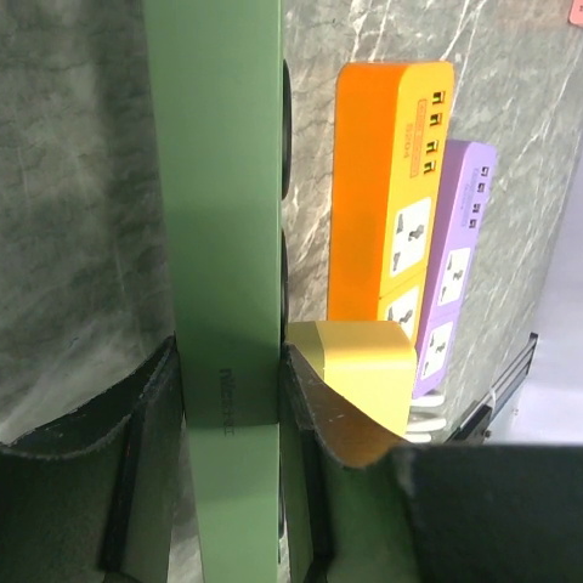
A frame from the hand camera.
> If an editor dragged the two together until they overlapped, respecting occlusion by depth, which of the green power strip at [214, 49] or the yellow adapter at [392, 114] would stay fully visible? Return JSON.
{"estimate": "the green power strip"}
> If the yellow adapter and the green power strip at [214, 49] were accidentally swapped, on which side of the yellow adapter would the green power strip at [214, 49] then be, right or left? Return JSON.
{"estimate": "right"}
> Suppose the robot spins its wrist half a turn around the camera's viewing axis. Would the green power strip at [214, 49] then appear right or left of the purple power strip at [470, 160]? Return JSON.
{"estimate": "right"}
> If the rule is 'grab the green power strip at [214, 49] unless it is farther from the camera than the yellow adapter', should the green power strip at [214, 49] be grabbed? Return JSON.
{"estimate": "yes"}
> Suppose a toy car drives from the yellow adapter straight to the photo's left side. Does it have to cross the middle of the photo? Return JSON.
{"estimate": "yes"}
